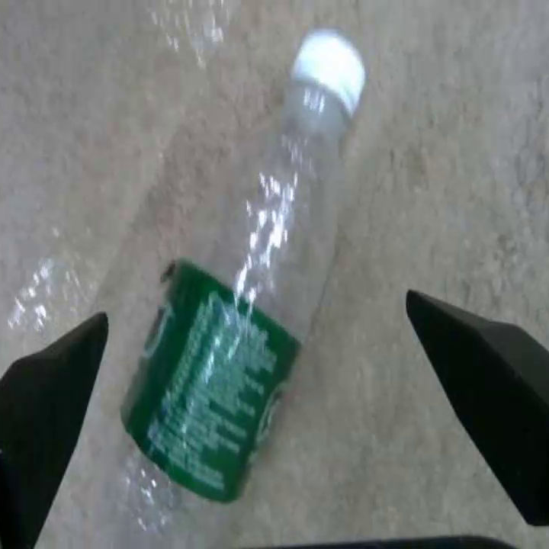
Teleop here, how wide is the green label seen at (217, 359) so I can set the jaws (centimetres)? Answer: 5.4 cm
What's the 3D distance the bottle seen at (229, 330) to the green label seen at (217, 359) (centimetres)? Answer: It's about 0.9 cm.
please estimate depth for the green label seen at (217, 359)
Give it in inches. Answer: Somewhere near 5.4 in.
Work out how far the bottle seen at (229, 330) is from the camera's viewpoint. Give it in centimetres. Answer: That's 13.9 cm.
